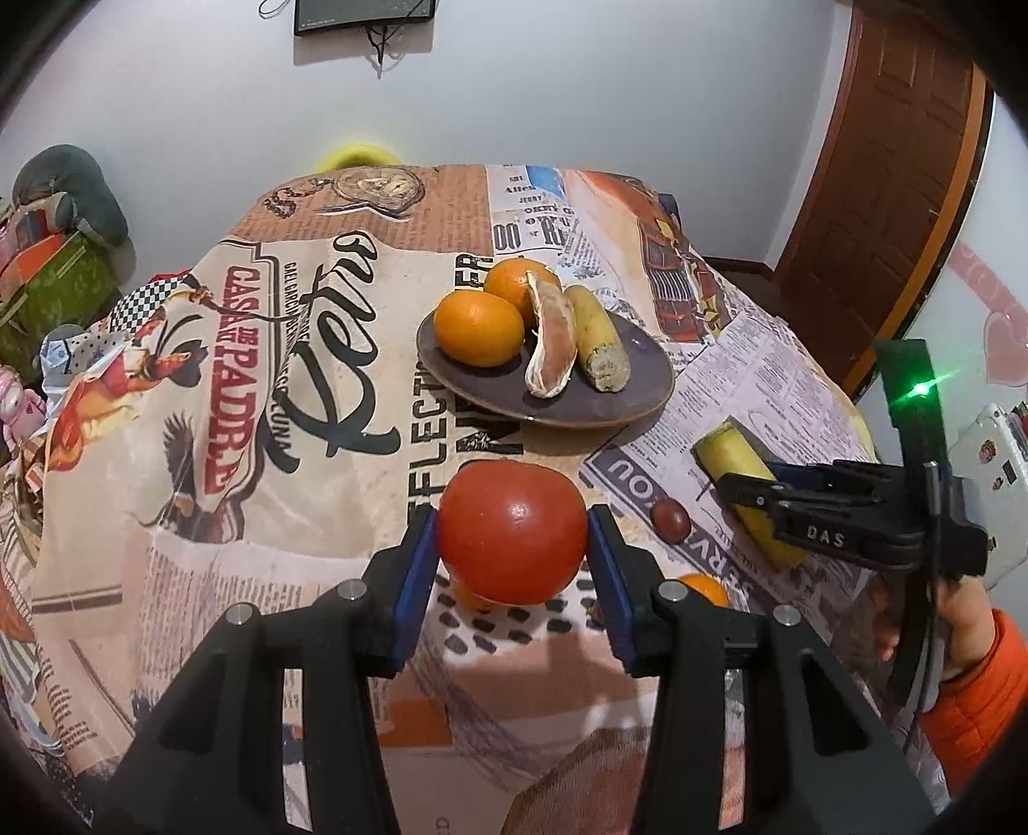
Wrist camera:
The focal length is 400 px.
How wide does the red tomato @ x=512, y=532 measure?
0.044 metres
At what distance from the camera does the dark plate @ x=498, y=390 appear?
0.260 metres
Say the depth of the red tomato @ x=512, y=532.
0.103 metres
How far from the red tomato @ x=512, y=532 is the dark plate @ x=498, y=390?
0.165 metres
